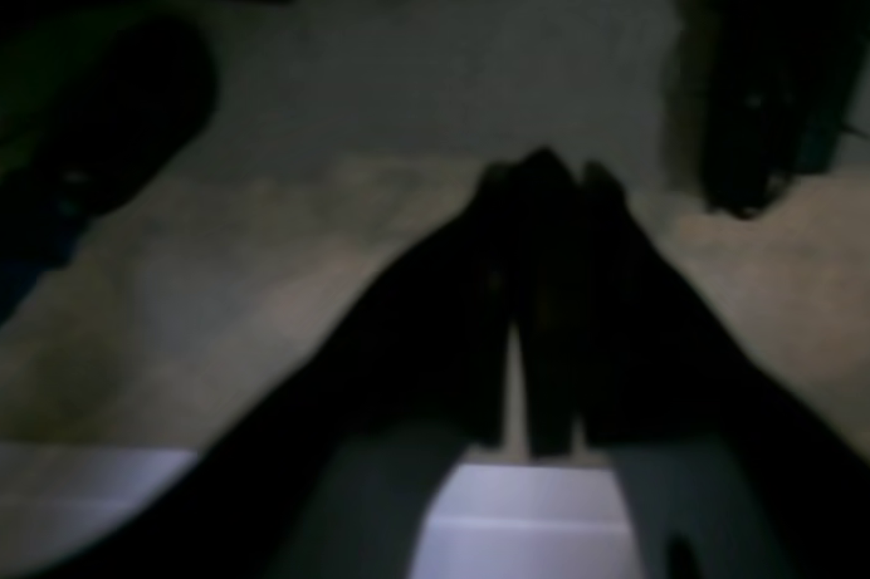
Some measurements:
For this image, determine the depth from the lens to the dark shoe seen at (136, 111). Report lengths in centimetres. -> approx. 62.3 centimetres
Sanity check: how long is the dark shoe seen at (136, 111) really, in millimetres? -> approx. 191 millimetres
